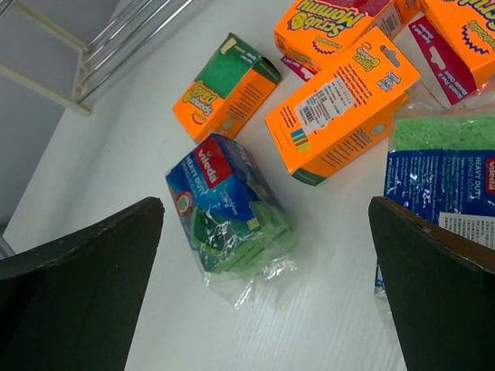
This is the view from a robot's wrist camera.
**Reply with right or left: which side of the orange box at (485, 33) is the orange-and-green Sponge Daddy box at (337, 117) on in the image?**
left

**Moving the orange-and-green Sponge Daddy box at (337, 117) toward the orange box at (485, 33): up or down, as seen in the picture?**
up

